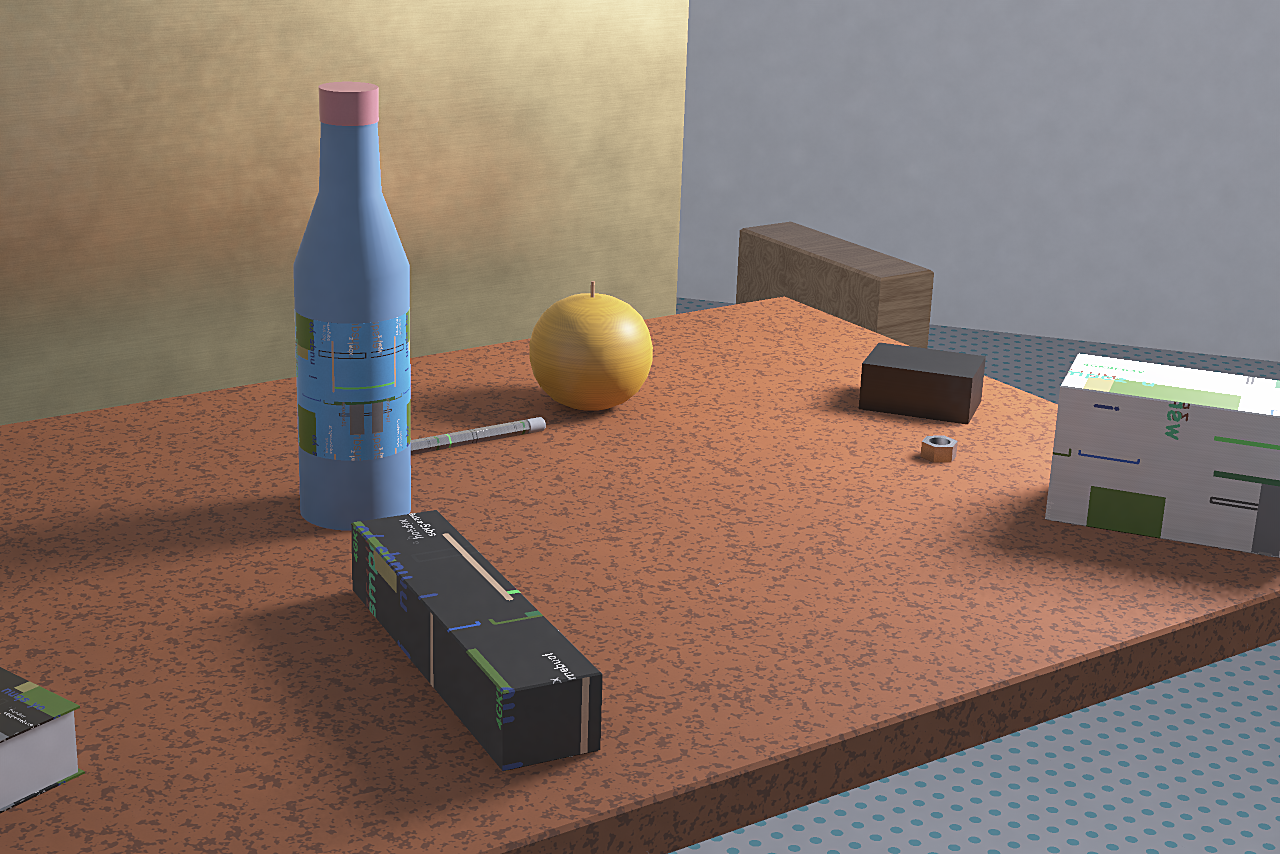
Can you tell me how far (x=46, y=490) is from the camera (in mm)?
1065

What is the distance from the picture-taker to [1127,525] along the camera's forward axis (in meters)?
1.058

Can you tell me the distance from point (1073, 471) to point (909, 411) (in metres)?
0.186

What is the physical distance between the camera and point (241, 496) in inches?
42.00

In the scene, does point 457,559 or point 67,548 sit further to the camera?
point 67,548

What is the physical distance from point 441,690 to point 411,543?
0.094 metres

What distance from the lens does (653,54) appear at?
1539 mm

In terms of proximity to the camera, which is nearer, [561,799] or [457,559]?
[561,799]

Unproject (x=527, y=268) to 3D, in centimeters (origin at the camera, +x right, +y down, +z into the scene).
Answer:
(-8.9, -12.6, 153.2)

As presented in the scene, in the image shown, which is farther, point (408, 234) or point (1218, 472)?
point (408, 234)

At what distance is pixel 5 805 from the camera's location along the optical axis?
29.74 inches

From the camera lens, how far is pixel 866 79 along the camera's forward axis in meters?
3.855

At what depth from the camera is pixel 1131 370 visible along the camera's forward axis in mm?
1077

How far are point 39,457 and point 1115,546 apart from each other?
60.9 cm

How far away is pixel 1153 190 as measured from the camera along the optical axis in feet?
12.393

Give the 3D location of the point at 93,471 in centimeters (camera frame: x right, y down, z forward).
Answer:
(-31.0, 2.5, 109.4)

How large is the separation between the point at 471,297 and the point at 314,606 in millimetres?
603

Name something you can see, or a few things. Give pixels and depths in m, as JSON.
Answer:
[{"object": "block", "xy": [922, 383], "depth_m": 1.221}, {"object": "bottle", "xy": [352, 328], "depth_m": 0.989}]
